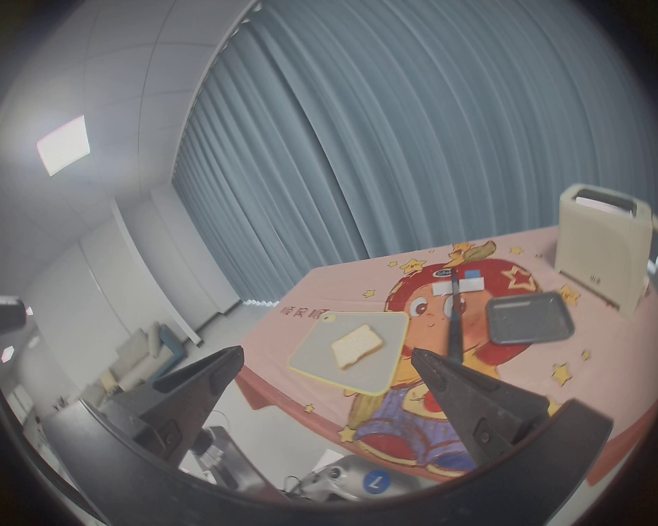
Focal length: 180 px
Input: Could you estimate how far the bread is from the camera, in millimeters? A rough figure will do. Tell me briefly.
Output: Depth: 344 mm.
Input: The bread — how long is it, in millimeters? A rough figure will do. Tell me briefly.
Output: I'd say 98 mm.
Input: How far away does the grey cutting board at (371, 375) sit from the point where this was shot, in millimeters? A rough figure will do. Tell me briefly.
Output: 280 mm, roughly.
